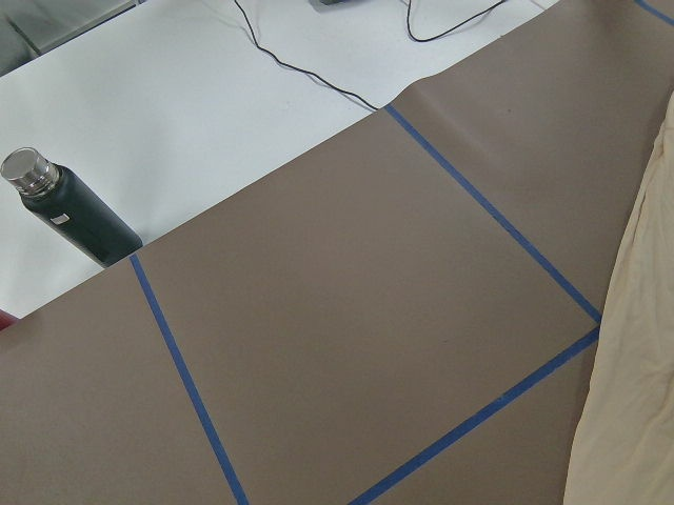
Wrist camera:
Q: Which of these two is further from the camera: the spot at (401, 425), the spot at (95, 340)? Tell me briefly.
A: I think the spot at (95, 340).
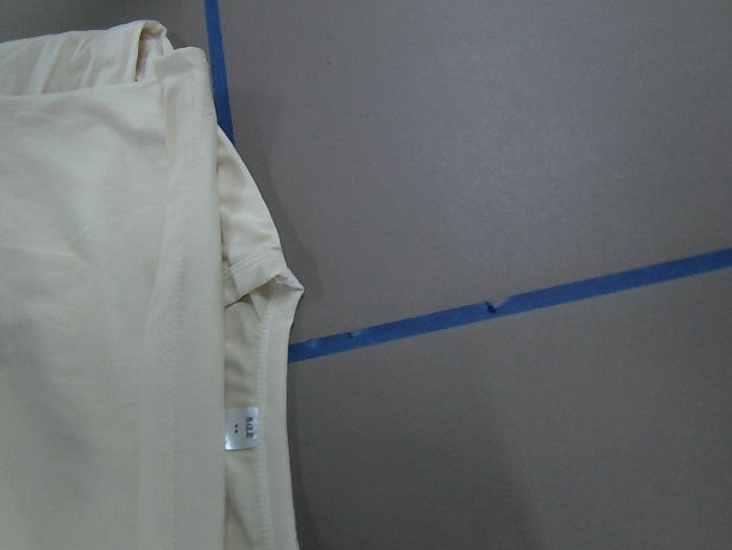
Q: Which of these two is further from the camera: the spot at (573, 187), the spot at (479, 476)? Tell me briefly.
A: I think the spot at (573, 187).
